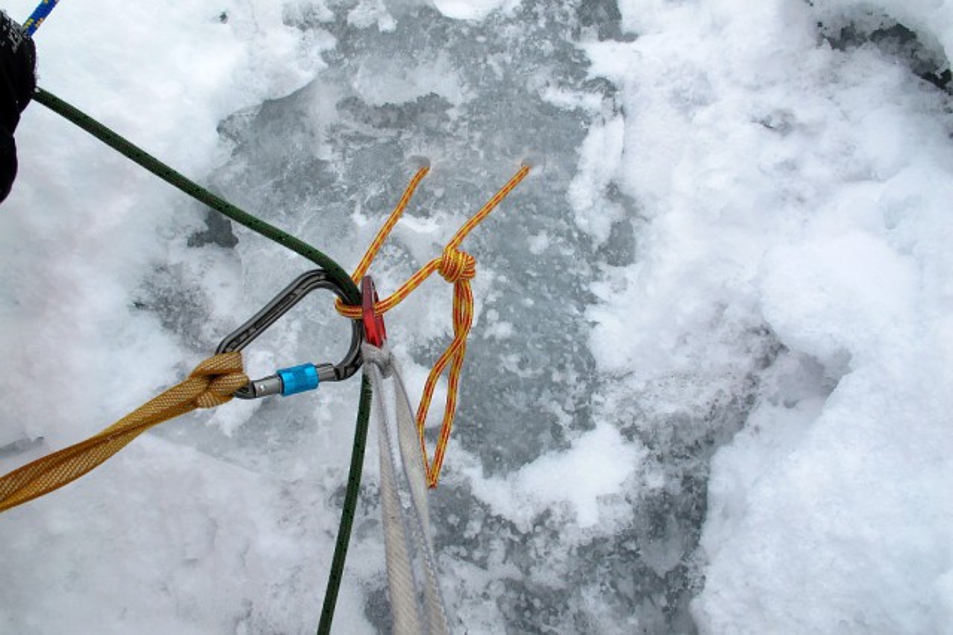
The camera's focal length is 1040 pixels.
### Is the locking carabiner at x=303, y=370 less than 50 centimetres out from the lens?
no

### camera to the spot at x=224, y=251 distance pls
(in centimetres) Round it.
100 centimetres

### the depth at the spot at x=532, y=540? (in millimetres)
911 millimetres

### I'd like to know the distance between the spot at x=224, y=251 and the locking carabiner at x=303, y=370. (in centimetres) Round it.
31 centimetres

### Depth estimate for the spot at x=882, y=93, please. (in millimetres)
957 millimetres

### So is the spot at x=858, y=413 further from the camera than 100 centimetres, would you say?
no

